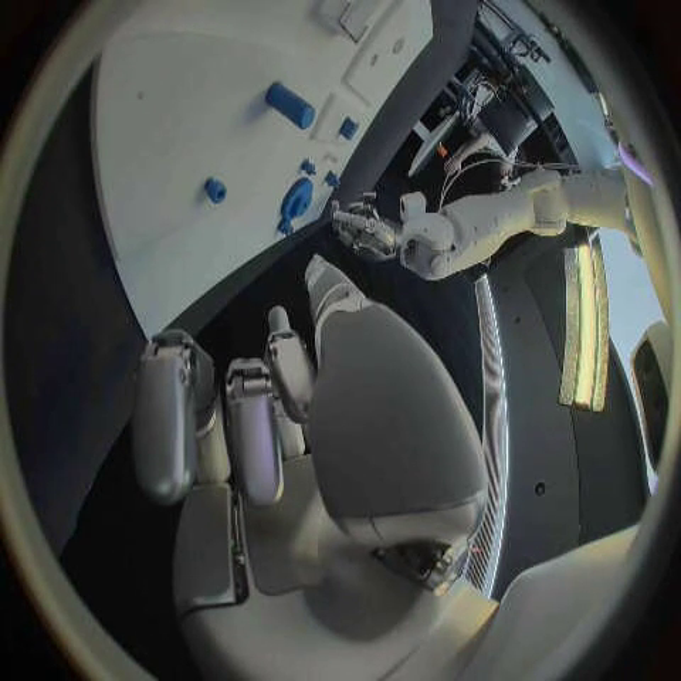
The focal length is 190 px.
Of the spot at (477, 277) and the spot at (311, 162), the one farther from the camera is the spot at (477, 277).
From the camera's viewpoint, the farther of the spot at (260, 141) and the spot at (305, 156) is the spot at (305, 156).
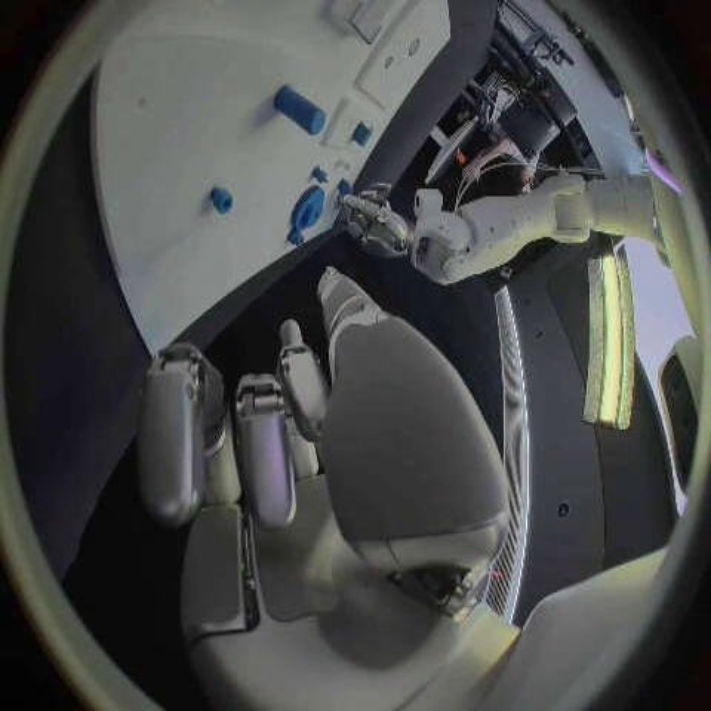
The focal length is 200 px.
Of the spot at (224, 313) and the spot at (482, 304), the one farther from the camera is the spot at (482, 304).
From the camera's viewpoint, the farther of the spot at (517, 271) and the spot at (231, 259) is the spot at (517, 271).
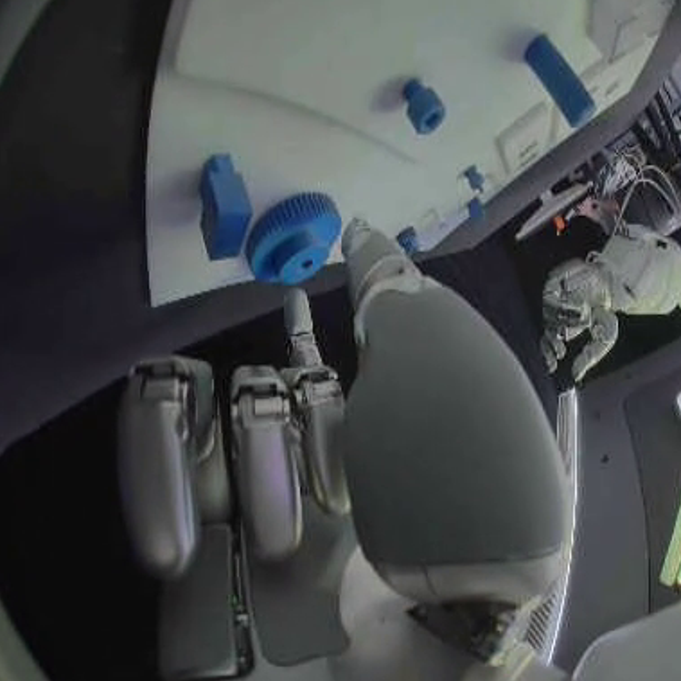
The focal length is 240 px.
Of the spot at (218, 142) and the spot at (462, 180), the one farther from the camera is the spot at (462, 180).
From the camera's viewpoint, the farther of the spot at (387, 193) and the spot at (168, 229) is the spot at (387, 193).
